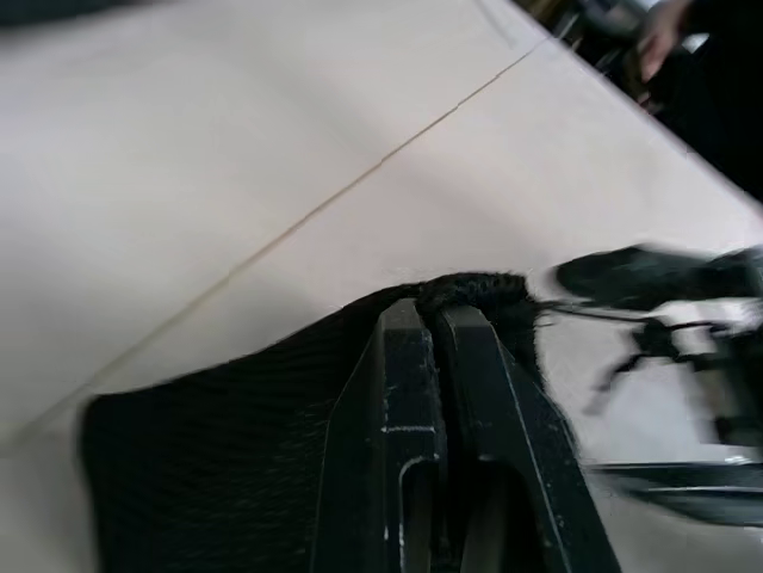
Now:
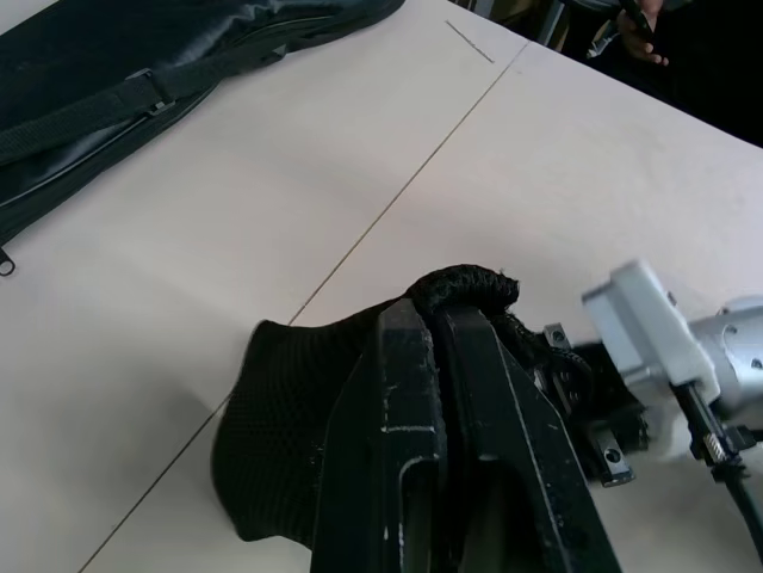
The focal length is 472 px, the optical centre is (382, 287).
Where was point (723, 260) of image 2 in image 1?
hidden
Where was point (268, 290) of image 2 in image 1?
[233, 219]
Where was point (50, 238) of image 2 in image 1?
out of view
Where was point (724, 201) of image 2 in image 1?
[706, 240]
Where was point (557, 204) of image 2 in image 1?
[555, 204]
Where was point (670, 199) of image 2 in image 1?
[660, 227]
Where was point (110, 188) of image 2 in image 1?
[56, 52]
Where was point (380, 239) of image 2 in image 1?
[370, 193]
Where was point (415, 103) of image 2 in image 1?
[428, 63]
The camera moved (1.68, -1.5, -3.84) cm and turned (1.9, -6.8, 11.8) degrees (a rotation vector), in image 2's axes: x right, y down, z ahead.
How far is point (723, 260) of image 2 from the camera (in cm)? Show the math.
Same point in image 1: hidden, so can't triangulate
Depth: about 37.9 cm
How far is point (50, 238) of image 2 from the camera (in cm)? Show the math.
Same point in image 1: out of view, so can't triangulate
Depth: about 26.8 cm
